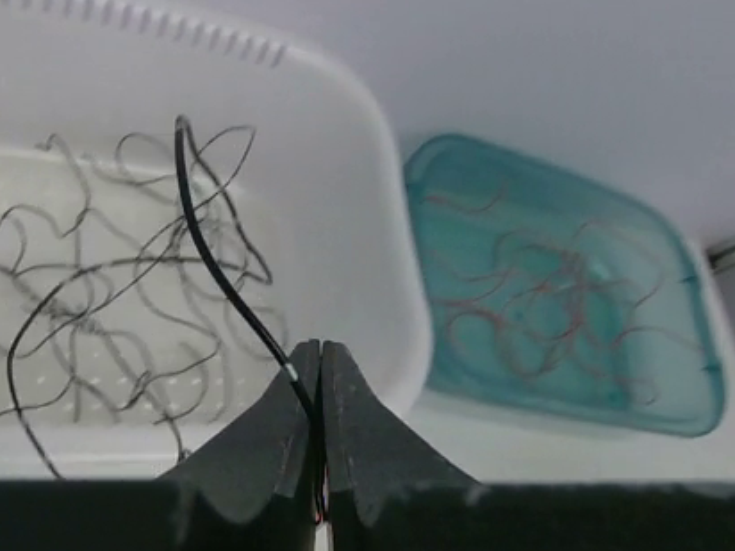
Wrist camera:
Prompt: Depth-wise, how much farther is point (470, 188) than point (623, 8)?
Response: 170 millimeters

Prompt: How far is point (562, 66) to point (15, 248)?
Response: 445 millimeters

Prompt: What depth would a depth sensor at the camera report for point (15, 248)?
Response: 474 millimeters

Prompt: Is it point (486, 75) or point (557, 350) that's farther from the camera?
Response: point (557, 350)

